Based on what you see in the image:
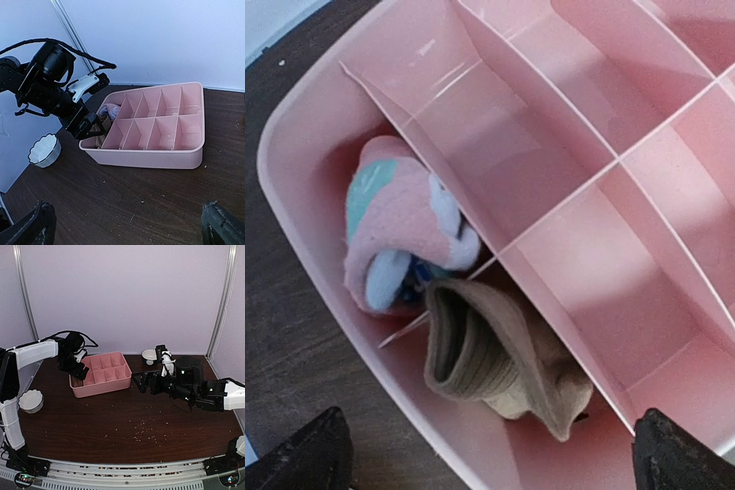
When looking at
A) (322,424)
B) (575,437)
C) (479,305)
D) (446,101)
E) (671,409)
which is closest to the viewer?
(322,424)

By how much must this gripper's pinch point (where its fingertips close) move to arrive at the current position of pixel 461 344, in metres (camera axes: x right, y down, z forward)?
(-0.011, -0.021, 0.025)

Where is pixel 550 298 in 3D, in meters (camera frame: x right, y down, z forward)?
(0.031, 0.027, 0.172)

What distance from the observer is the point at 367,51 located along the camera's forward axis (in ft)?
0.447

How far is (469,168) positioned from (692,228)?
0.439ft

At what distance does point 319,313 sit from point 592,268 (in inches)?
7.42

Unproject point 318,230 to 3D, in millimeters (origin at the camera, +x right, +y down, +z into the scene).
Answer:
(-76, -7, 140)

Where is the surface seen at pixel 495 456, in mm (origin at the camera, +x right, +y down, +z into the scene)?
(3, 96, 135)

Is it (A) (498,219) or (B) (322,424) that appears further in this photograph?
(A) (498,219)

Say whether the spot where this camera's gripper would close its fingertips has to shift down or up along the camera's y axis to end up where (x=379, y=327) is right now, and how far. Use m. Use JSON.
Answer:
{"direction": "up", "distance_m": 0.022}

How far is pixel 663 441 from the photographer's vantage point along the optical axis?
7.2 centimetres

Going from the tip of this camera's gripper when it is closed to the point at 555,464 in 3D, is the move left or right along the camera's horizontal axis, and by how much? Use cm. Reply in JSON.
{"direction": "right", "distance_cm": 3.3}

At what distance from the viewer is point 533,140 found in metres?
0.190

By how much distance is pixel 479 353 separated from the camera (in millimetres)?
114

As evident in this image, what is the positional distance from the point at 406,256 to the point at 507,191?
0.099m

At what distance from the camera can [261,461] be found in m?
0.056

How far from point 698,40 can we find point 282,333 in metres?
0.366

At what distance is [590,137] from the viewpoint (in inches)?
5.09

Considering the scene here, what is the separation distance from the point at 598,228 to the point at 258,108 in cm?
29.2

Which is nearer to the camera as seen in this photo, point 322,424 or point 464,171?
point 322,424

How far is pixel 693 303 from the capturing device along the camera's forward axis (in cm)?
15.1

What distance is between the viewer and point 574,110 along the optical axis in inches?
4.78

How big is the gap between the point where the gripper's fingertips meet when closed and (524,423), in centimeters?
9.2

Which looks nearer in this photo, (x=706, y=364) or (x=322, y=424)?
(x=322, y=424)

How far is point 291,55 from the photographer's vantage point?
23.3 cm

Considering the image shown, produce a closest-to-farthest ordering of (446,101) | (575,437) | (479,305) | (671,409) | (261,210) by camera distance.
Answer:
(479,305)
(671,409)
(575,437)
(446,101)
(261,210)

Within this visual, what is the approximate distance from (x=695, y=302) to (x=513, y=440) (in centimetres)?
11.3
